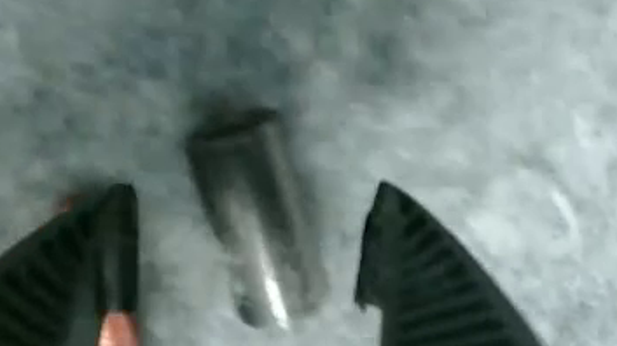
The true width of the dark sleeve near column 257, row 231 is 0.02 metres.
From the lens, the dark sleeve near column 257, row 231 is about 0.13 metres away.
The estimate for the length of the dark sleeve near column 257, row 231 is 0.04 metres.
